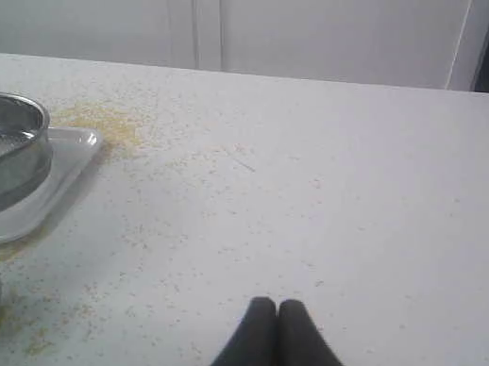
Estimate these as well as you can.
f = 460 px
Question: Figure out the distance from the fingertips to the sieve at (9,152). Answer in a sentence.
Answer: The Euclidean distance from the gripper fingertips to the sieve at (9,152) is 35.6 cm.

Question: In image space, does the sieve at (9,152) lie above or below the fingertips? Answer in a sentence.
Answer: In the image, the sieve at (9,152) is above the fingertips.

